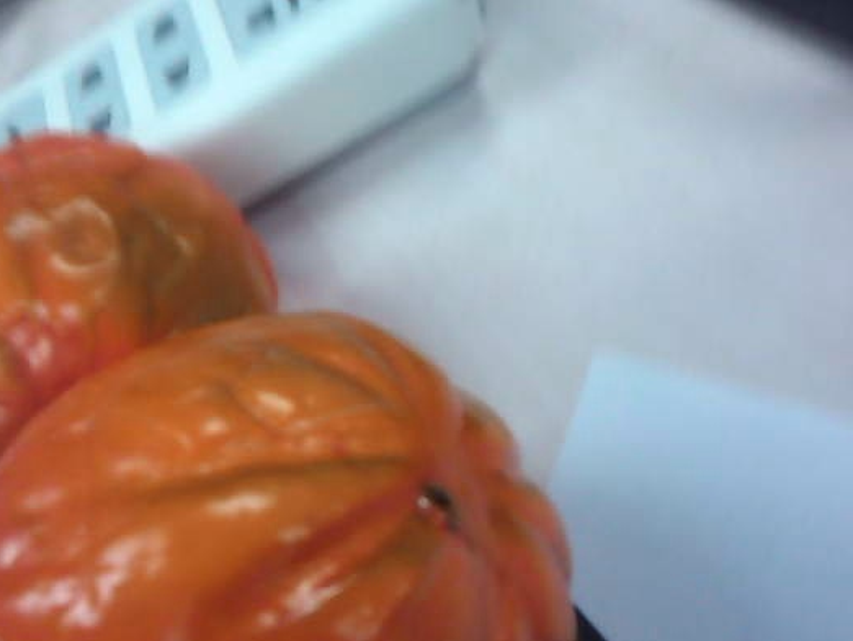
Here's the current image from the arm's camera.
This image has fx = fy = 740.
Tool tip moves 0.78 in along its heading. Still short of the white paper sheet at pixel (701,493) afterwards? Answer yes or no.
Yes.

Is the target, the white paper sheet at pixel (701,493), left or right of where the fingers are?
To bring the tool in line with the white paper sheet at pixel (701,493), nudge it right.

